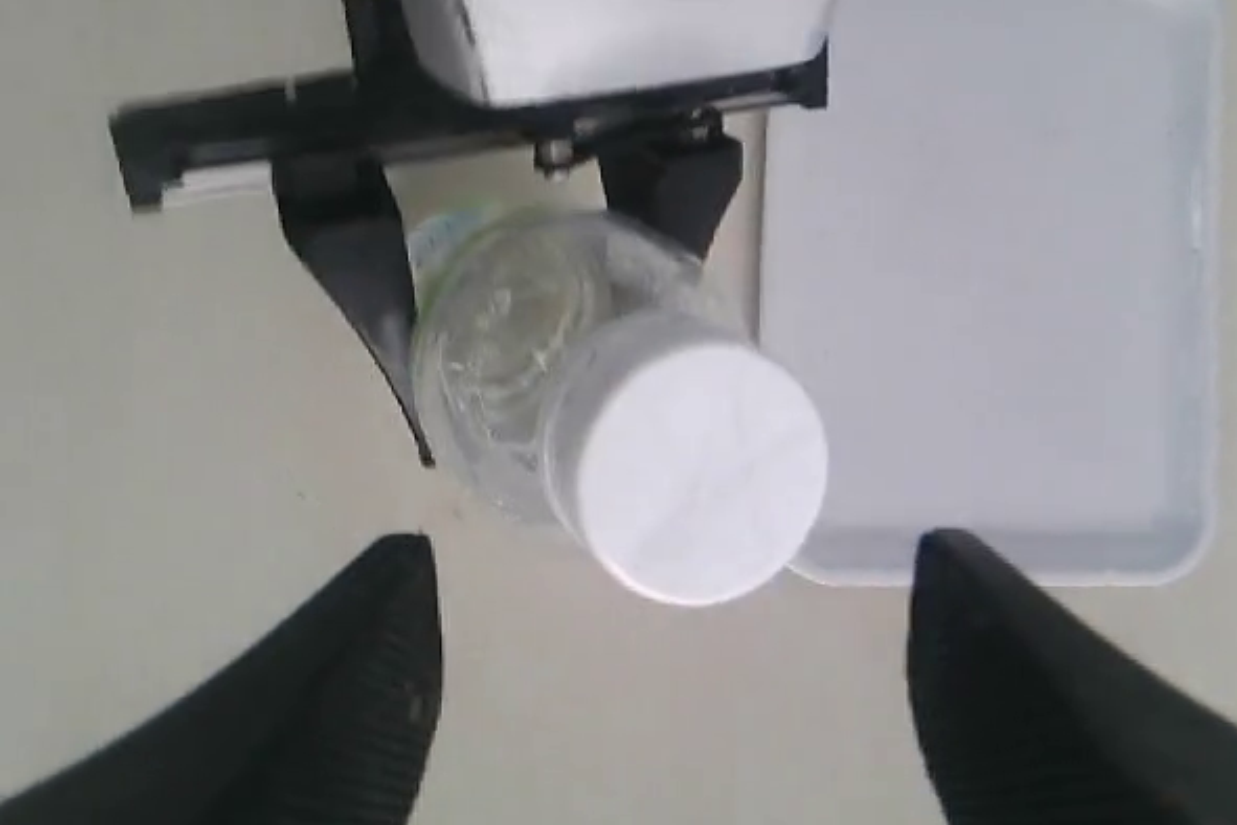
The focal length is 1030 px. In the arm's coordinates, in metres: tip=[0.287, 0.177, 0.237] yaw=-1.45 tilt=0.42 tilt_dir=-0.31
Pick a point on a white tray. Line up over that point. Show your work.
White tray: at (988, 227)
Where the gripper would land: (636, 557)
Offset right in the image ≈ 0.185 m
Offset up in the image ≈ 0.080 m
Image right, in the arm's axes = (cos(yaw), sin(yaw)) = (cos(-1.45), sin(-1.45)) = (0.121, -0.993)
Image up, in the arm's axes = (-sin(yaw), cos(yaw)) = (0.993, 0.121)
Move = offset right × image right + offset up × image up = 0.185 × (0.121, -0.993) + 0.080 × (0.993, 0.121) = (0.102, -0.174) m
Goal = tip + move = (0.287, 0.177) + (0.102, -0.174) = (0.389, 0.003) m
Length of the move = √(0.102² + (-0.174)²) = 0.202 m
Lined up already (within 0.02 m)? 0.202 ≥ 0.02, so no
